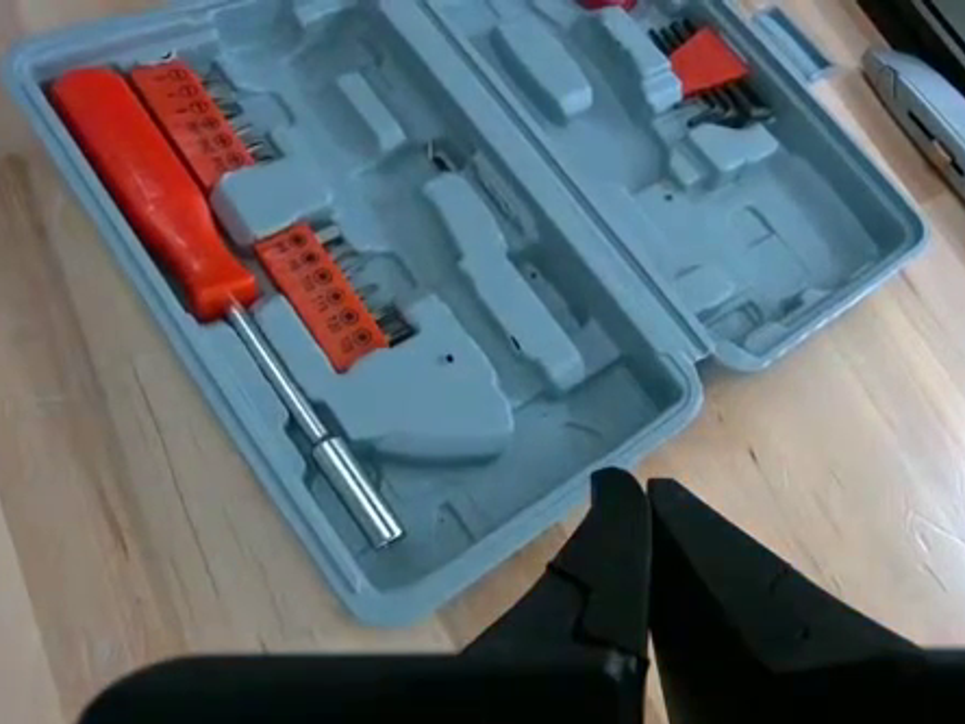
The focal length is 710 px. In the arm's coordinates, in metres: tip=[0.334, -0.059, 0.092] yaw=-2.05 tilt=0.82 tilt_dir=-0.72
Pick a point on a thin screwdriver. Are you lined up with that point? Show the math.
Thin screwdriver: pixel (129, 151)
Going straight down, the gripper lands at: (531, 606)
Error right in the picture ≈ -0.129 m
Error up in the picture ≈ 0.123 m
Picture right, in the arm's axes = (cos(yaw), sin(yaw)) = (cos(-2.05), sin(-2.05)) = (-0.461, -0.887)
Picture up, in the arm's axes = (-sin(yaw), cos(yaw)) = (0.887, -0.461)
Move = error right · picture right + error up · picture up = -0.129 · (-0.461, -0.887) + 0.123 · (0.887, -0.461) = (0.169, 0.058) m
New position = tip + move = (0.334, -0.059) + (0.169, 0.058) = (0.503, -0.001) m
Distance to move = √(0.169² + 0.058²) = 0.179 m
Lined up (within 0.02 m)? 0.179 ≥ 0.02, so no
